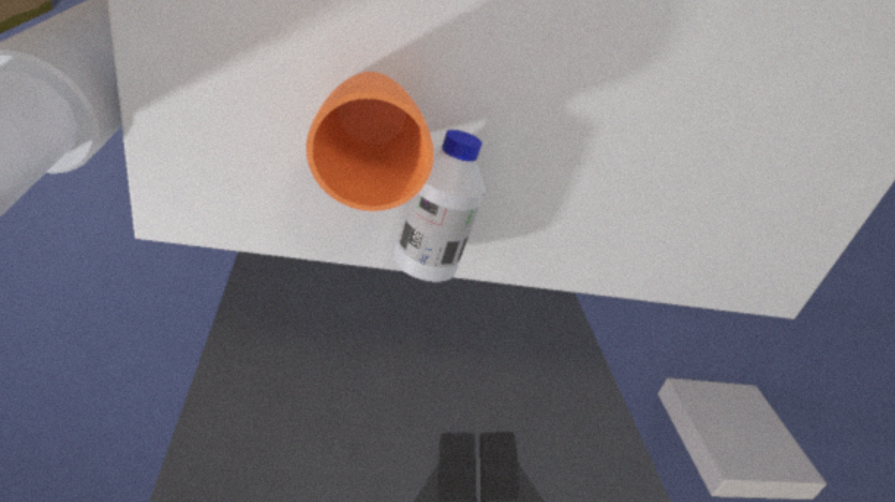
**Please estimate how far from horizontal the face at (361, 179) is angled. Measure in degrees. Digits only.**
83

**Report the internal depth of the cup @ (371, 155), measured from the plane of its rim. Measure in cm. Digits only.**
8

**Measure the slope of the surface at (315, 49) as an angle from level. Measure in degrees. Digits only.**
0

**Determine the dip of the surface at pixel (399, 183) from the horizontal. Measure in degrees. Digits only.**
85

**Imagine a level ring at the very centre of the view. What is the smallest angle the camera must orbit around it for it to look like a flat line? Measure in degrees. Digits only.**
57

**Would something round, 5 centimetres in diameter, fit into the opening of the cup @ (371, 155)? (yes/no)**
yes

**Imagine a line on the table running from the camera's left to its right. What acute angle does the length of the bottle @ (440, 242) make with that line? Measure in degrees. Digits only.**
74

